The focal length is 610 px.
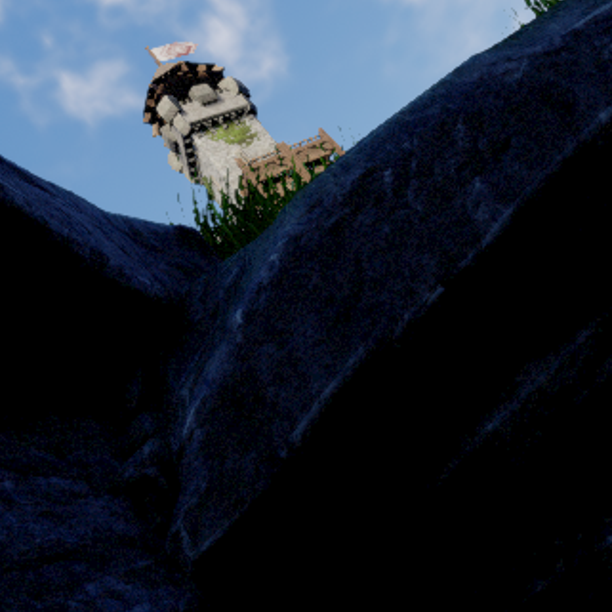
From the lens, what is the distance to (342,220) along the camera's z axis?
2132mm

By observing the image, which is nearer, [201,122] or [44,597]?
[44,597]

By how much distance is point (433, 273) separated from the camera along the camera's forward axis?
193 cm

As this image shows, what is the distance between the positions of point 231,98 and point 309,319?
162ft

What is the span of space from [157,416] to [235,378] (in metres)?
0.63

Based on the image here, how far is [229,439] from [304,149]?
135 ft

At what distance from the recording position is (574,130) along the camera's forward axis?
6.06 ft

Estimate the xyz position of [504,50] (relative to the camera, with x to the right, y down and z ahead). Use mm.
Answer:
(767, -998, 2216)

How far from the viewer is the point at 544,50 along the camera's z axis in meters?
2.03

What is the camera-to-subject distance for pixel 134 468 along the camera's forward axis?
7.68 feet

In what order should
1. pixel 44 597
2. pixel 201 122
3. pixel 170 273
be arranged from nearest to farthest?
pixel 44 597
pixel 170 273
pixel 201 122

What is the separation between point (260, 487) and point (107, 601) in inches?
19.2

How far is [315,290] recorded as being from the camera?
2.10 m

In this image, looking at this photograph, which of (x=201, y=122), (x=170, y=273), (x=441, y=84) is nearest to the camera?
(x=441, y=84)

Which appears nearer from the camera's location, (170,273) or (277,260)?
(277,260)

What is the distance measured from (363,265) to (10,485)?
1187 mm

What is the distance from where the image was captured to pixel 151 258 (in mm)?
3225

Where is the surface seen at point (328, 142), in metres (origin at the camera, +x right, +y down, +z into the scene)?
(1.77, -11.51, 42.27)

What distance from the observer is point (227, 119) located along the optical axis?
4746 cm

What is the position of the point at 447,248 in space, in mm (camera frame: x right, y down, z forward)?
(462, -190, 1927)

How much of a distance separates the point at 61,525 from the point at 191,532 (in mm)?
372

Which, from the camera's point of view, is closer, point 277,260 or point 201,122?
point 277,260

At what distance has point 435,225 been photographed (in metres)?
1.96
